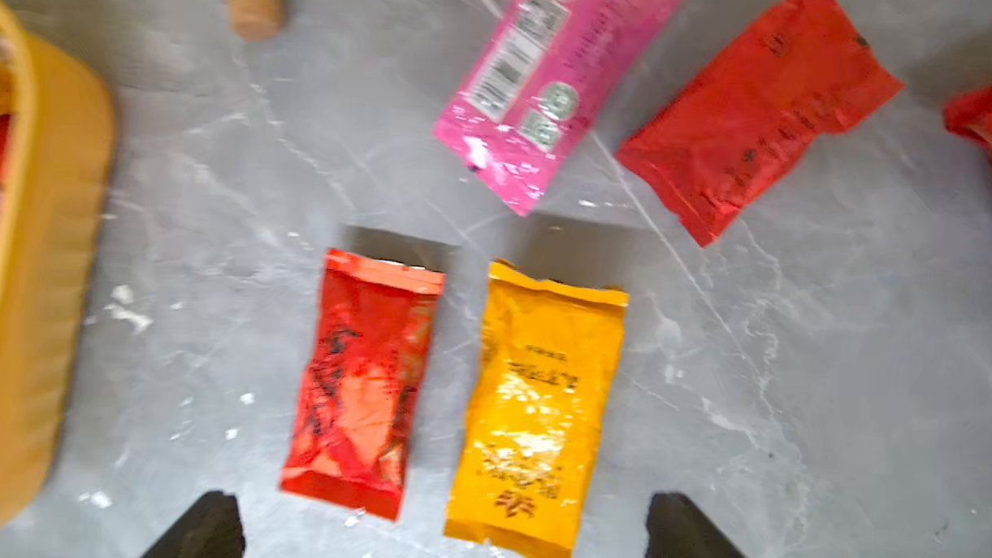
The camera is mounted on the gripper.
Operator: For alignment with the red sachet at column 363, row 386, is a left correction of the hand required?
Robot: yes
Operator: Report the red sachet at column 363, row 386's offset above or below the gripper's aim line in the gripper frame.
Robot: down 0.074 m
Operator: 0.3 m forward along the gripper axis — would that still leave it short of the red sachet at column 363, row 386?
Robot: no
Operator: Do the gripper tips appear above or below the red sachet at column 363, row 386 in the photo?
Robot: below
